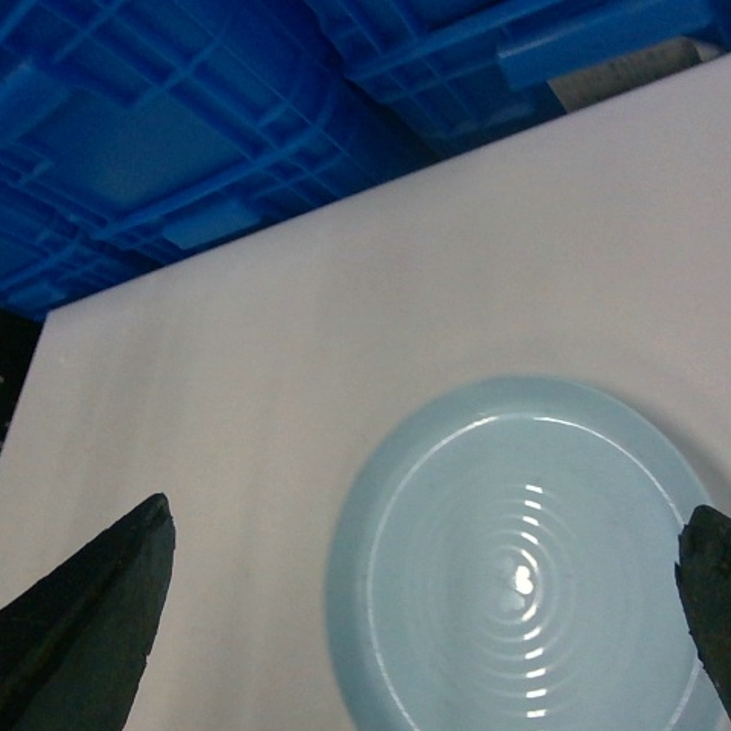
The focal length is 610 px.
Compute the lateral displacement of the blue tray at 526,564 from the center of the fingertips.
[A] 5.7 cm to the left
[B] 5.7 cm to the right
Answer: [B] 5.7 cm to the right
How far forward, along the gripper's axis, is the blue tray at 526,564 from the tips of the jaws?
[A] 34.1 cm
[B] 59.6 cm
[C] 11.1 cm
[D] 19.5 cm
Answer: [C] 11.1 cm
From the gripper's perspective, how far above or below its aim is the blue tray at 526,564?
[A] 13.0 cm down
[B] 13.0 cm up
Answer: [A] 13.0 cm down
